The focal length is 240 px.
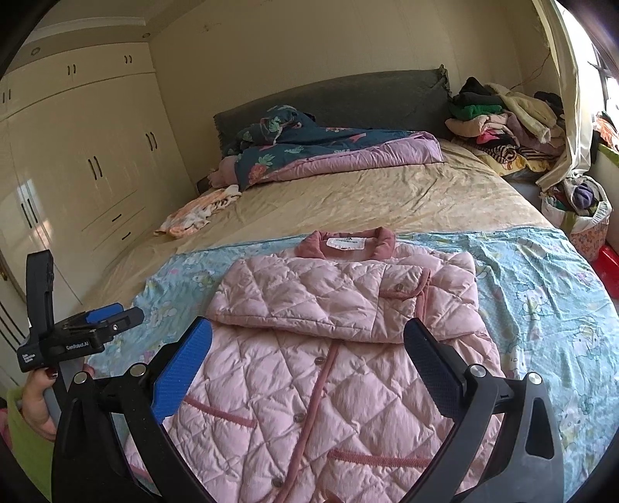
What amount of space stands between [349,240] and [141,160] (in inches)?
97.96

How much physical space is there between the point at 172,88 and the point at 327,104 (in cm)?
191.8

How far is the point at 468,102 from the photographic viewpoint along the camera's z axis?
42.76 inches

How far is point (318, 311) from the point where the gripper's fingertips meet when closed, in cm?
24.7

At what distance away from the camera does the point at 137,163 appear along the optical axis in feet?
6.15

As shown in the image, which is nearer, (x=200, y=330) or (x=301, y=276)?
(x=200, y=330)

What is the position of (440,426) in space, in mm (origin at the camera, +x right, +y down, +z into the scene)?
(157, 205, 192)

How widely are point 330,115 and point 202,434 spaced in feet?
6.75

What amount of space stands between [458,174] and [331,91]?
1333 millimetres

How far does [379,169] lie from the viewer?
3.721ft

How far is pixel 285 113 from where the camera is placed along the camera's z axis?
1335 mm

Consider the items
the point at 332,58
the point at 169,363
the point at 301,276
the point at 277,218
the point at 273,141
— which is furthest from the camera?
the point at 332,58

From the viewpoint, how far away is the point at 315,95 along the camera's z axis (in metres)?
1.67

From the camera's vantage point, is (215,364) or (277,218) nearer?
(215,364)

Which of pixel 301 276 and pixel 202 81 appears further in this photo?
pixel 202 81

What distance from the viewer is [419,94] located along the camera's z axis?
142.6 centimetres

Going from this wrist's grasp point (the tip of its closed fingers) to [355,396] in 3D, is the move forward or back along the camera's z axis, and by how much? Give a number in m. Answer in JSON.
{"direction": "forward", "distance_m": 0.134}

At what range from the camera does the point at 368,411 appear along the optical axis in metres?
0.24

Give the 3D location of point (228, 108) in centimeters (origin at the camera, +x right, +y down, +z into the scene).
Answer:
(-82.1, -150.4, 201.7)

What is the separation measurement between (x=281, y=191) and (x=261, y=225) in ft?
1.24

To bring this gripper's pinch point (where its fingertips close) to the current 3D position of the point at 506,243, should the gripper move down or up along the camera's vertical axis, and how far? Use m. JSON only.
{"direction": "up", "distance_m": 0.062}

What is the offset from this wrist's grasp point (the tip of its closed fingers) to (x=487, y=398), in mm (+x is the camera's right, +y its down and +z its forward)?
(55, 8, -82)

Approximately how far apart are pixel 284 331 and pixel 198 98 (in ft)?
8.87

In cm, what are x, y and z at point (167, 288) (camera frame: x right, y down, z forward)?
(-44.8, 11.0, 65.9)

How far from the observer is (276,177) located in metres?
1.31

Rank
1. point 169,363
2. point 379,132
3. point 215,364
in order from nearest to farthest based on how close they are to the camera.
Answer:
point 169,363 < point 215,364 < point 379,132

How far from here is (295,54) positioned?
63.19 inches
